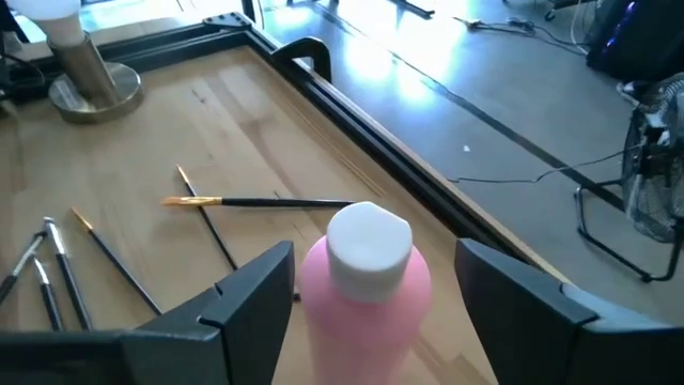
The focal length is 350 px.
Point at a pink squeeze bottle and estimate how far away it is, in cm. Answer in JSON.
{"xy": [364, 273], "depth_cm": 10.0}
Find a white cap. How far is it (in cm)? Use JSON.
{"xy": [369, 244], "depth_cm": 10.4}
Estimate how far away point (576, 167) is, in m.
1.611
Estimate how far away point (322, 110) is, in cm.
42.4
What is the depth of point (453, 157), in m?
1.640
